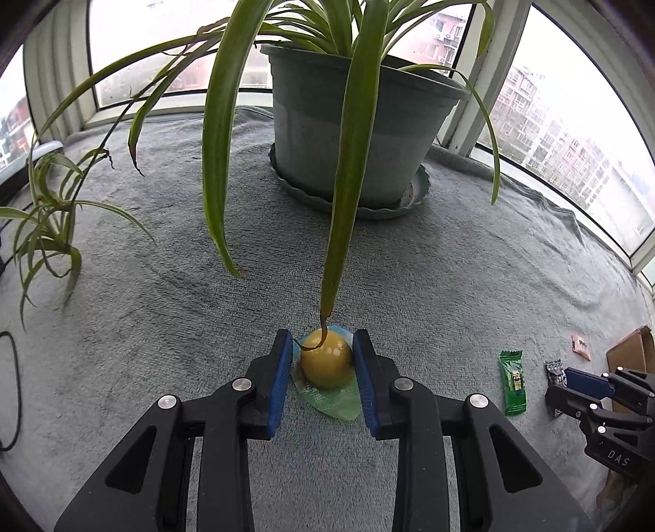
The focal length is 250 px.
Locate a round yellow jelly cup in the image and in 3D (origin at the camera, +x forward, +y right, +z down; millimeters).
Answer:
[326,364], at (111, 2, 43)

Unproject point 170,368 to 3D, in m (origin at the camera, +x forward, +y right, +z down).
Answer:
(0.111, -0.082, 0.052)

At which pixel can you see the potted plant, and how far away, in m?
[360, 123], 0.067 m

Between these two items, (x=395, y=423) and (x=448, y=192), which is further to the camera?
(x=448, y=192)

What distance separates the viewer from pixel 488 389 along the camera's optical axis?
0.412 feet

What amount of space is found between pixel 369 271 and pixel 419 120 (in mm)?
103

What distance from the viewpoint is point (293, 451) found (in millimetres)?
99

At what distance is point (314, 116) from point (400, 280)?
11.9 cm

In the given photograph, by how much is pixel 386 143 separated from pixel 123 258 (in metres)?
0.198

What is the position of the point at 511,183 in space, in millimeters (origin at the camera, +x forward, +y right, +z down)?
(293, 295, -138)

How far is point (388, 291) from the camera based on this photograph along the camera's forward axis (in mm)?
158

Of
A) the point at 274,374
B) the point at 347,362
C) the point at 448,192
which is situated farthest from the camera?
the point at 448,192

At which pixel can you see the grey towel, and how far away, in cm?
(164, 287), 13.6 cm

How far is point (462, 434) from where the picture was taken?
0.058 metres

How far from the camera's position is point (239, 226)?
0.561ft

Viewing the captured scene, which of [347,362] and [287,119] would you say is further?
[287,119]

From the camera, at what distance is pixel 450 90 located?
0.100 m

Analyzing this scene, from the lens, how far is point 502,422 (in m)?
0.051

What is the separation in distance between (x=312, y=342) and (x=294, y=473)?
69mm

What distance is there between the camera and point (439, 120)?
0.127 meters
